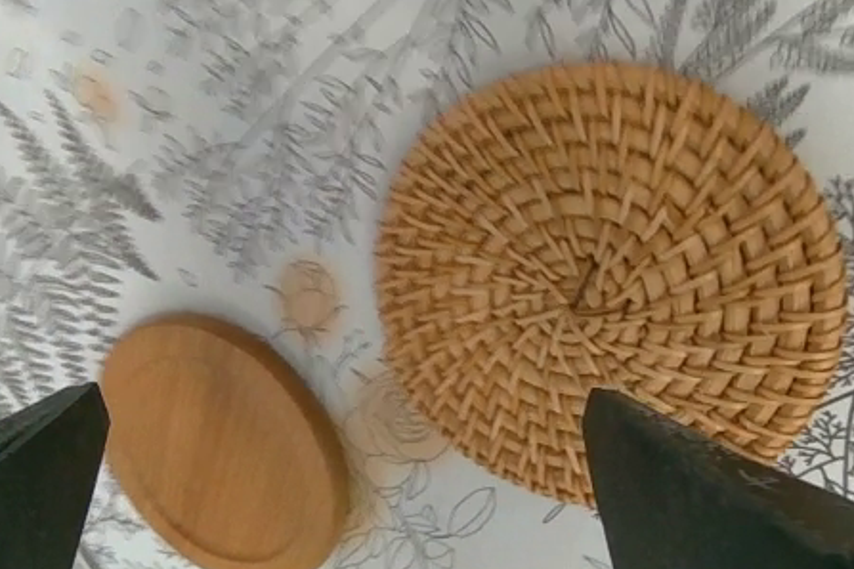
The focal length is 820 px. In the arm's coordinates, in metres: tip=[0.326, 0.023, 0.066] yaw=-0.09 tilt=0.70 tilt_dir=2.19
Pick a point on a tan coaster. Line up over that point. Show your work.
Tan coaster: at (228, 468)
Where the gripper would land: (445, 322)
Error right in the picture ≈ -0.068 m
Error up in the picture ≈ -0.060 m
Picture right, in the arm's axes = (cos(yaw), sin(yaw)) = (cos(-0.09), sin(-0.09)) = (0.996, -0.090)
Picture up, in the arm's axes = (-sin(yaw), cos(yaw)) = (0.090, 0.996)
Move = error right × picture right + error up × picture up = -0.068 × (0.996, -0.090) + (-0.060) × (0.090, 0.996) = (-0.073, -0.054) m
New position = tip + move = (0.326, 0.023) + (-0.073, -0.054) = (0.253, -0.031) m
Distance to move = √((-0.073)² + (-0.054)²) = 0.091 m
Lined up before moving (within 0.02 m)? 0.091 ≥ 0.02, so no
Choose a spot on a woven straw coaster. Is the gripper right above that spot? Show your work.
Woven straw coaster: at (610, 252)
Where the gripper would land: (445, 322)
Error right in the picture ≈ 0.034 m
Error up in the picture ≈ 0.021 m
Picture right, in the arm's axes = (cos(yaw), sin(yaw)) = (cos(-0.09), sin(-0.09)) = (0.996, -0.090)
Picture up, in the arm's axes = (-sin(yaw), cos(yaw)) = (0.090, 0.996)
Move = error right × picture right + error up × picture up = 0.034 × (0.996, -0.090) + 0.021 × (0.090, 0.996) = (0.036, 0.018) m
New position = tip + move = (0.326, 0.023) + (0.036, 0.018) = (0.362, 0.041) m
Distance to move = √(0.036² + 0.018²) = 0.040 m
Lined up (within 0.02 m)? 0.040 ≥ 0.02, so no
